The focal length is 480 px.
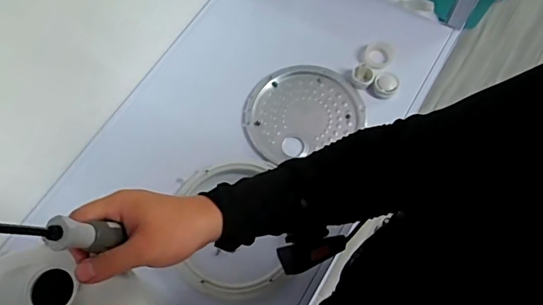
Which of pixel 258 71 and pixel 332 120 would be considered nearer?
pixel 332 120

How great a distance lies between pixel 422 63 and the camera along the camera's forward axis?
854 mm

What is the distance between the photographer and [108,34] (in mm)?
923

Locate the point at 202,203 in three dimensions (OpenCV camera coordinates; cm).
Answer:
(-6.3, 4.7, 43.9)

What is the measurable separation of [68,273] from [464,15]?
718 mm

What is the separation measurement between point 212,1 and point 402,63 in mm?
372

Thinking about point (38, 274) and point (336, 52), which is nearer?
point (38, 274)

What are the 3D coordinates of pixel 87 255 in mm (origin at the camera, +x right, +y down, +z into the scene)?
(-160, 90, 413)

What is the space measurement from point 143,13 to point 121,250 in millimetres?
646

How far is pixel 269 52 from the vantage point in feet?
3.09

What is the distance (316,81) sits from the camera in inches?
30.59

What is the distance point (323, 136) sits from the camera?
73.6 cm

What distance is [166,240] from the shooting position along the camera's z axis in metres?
0.41

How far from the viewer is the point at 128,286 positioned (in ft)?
1.47

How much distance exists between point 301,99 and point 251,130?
99 mm

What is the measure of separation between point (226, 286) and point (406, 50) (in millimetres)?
526

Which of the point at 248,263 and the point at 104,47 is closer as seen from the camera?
the point at 248,263

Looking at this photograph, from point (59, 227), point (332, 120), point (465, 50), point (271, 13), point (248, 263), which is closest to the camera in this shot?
point (59, 227)

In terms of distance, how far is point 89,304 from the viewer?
0.43 meters

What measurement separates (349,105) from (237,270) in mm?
313

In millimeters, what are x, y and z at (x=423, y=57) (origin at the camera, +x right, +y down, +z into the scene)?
(273, -170, 851)

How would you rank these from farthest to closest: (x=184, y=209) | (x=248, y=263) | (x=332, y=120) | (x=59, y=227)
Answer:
(x=332, y=120)
(x=248, y=263)
(x=184, y=209)
(x=59, y=227)

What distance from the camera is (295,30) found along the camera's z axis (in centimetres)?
90.4
